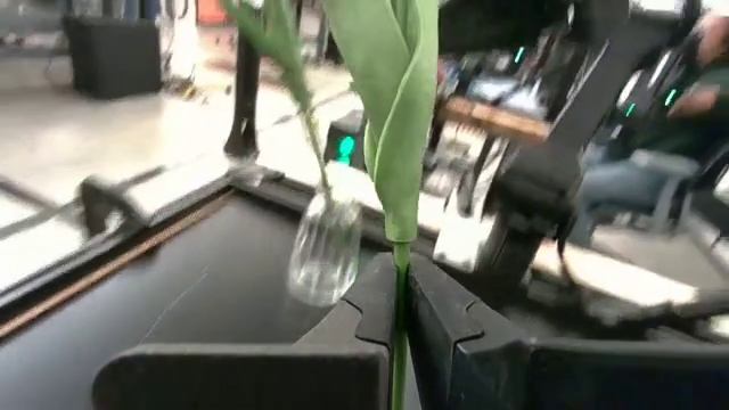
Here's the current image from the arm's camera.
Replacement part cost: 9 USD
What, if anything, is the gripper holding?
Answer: The gripper is holding a thin green stem topped by a pale green, folded, leaf-like or petal-like form.
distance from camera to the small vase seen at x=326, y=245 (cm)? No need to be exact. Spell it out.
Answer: thirty-five centimetres
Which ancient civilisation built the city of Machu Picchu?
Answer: The Inca civilisation
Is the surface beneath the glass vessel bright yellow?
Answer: No, the surface is black.
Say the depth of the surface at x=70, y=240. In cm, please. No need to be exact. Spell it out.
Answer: one hundred fifty-one centimetres
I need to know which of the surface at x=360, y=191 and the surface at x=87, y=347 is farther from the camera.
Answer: the surface at x=360, y=191
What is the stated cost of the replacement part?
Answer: 9 USD
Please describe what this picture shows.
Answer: A dark gripper holds a green stem above a black surface on which a clear glass vessel stands, with a blurred, cluttered indoor workspace behind.
